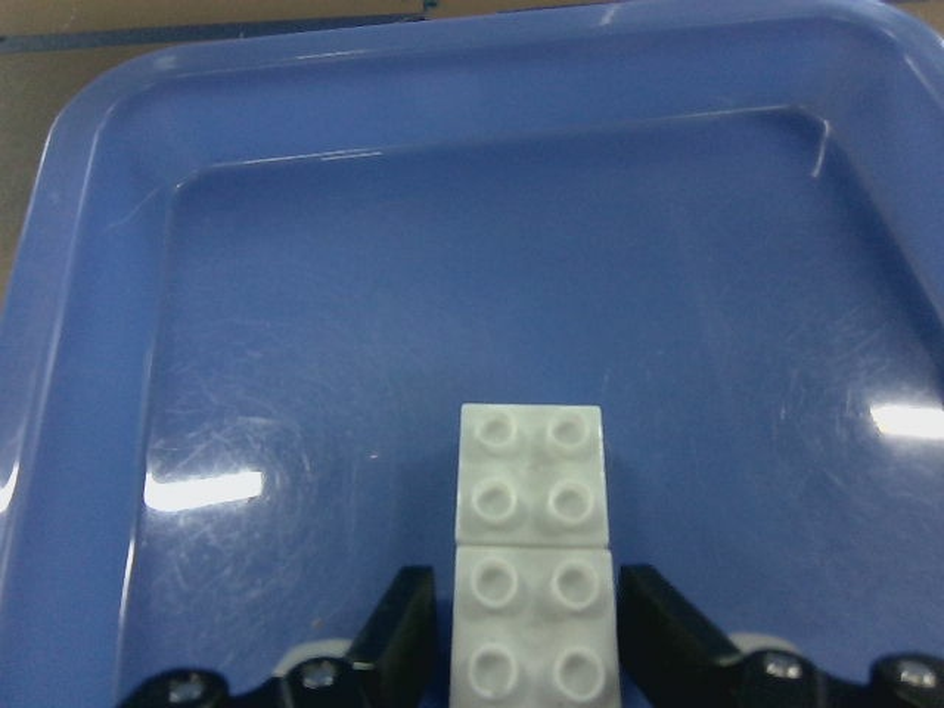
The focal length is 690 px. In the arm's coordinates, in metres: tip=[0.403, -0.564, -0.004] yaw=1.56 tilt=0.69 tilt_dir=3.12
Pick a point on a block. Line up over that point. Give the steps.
Block: at (533, 486)
Going straight down, the gripper lands at: (525, 600)
Gap right in the picture ≈ 0.001 m
Gap up in the picture ≈ 0.017 m
Picture right, in the arm's axes = (cos(yaw), sin(yaw)) = (cos(1.56), sin(1.56)) = (0.011, 1.000)
Picture up, in the arm's axes = (-sin(yaw), cos(yaw)) = (-1.000, 0.011)
Move = gap right × picture right + gap up × picture up = 0.001 × (0.011, 1.000) + 0.017 × (-1.000, 0.011) = (-0.017, 0.001) m
Goal = tip + move = (0.403, -0.564) + (-0.017, 0.001) = (0.386, -0.563) m
Length of the move = √((-0.017)² + 0.001²) = 0.017 m
Lined up before the move (within 0.02 m)? 0.017 < 0.02, so yes
